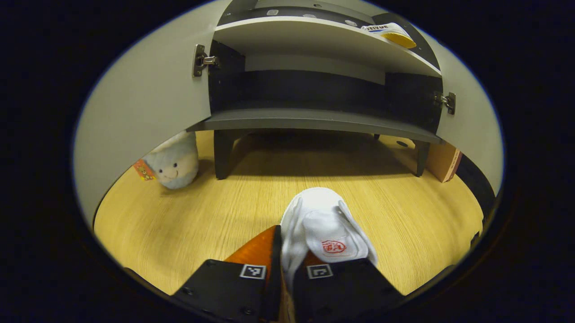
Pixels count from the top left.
In this picture, how far from the camera is the point at <264, 154>?
Answer:
33.6cm
What's the as-the-crow-flies distance from the point at <184, 185> to the point at <193, 166>?
Answer:
4.8cm
From the camera, how far is the point at <313, 181>?
Answer:
26.0cm
I need the actual distance from the point at <320, 267> to the point at <313, 181>, not the on-screen one.
Answer:
20.4cm
The point at <193, 166>: more than 11cm from the lens or not?
Answer:
yes
please estimate depth for the point at <312, 109>
Answer:
24.1cm
Distance from the point at <312, 109> to the point at <264, 154>?
Answer:
16.4cm
For this image, determine the depth of the point at <320, 267>.
Answer:
6.1cm
